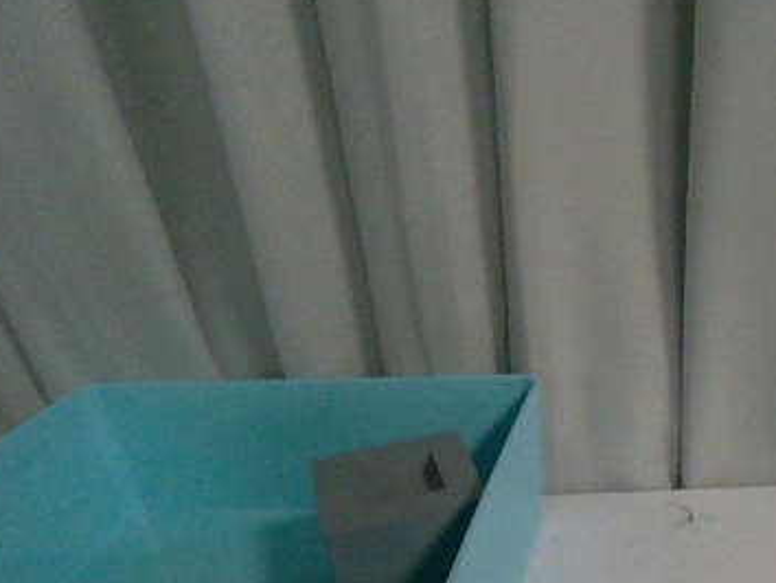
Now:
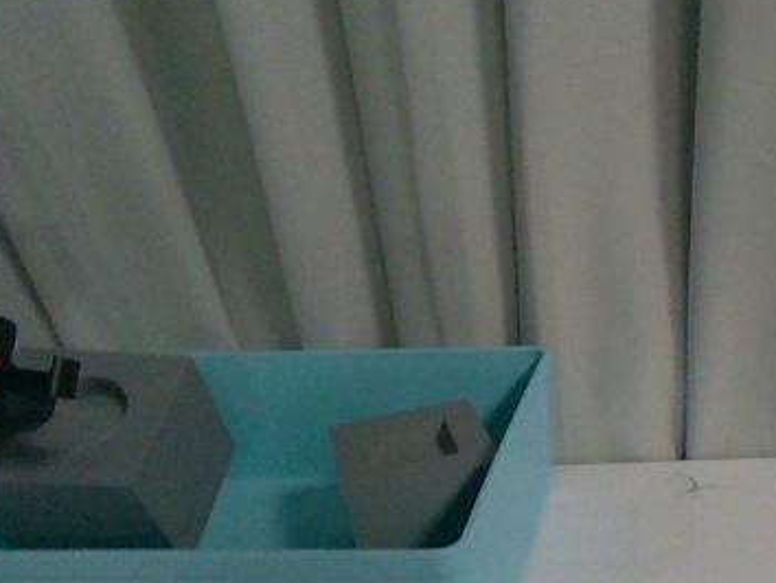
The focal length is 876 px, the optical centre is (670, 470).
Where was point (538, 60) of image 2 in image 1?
[526, 79]
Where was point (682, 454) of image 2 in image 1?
[678, 483]
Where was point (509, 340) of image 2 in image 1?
[498, 366]
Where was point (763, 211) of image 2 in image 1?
[761, 234]
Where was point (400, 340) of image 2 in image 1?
[384, 365]
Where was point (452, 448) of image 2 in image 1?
[439, 483]
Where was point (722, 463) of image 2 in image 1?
[719, 492]
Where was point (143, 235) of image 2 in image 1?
[116, 259]
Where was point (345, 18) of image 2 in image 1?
[324, 35]
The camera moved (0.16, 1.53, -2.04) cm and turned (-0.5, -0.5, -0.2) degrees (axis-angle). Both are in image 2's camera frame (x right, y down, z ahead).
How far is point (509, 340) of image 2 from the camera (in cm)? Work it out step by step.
In image 1: (498, 366)
Lens distortion: small
Without the rotation = (498, 366) rotated by (0.5, 0.5, 0.2) degrees = (506, 358)
Disparity in y = 358 - 340 = 18 px
Pixels from centre = 358 - 470 = -112 px
Depth = (focal length · move down - pixels from centre · move ahead) / disparity = (876 · 1.53 - (-112) · (-2.04)) / 18 = (1340.28 - 228.48) / 18 = 1111.8 / 18 = 61.8 cm
